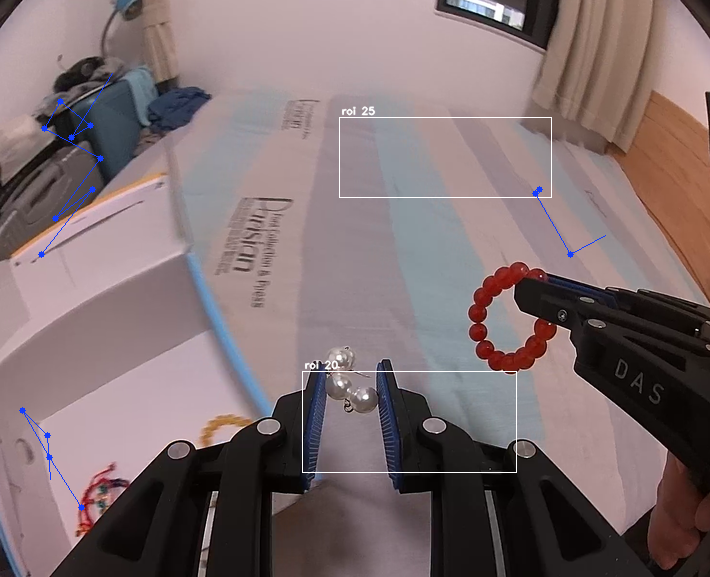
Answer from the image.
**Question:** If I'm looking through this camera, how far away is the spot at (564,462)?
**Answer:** 25.1 centimeters

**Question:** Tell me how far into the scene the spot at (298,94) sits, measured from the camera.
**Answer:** 89.3 centimeters

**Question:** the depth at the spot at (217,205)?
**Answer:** 50.7 centimeters

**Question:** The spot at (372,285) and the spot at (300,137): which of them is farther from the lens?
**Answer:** the spot at (300,137)

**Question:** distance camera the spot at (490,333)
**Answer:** 36.9 centimeters

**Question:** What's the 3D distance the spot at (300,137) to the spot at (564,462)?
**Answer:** 89.2 centimeters

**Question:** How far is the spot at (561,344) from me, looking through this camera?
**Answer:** 36.4 centimeters

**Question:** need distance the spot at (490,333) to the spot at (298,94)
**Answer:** 100.3 centimeters

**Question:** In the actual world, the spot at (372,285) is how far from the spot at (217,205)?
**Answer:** 34.0 centimeters

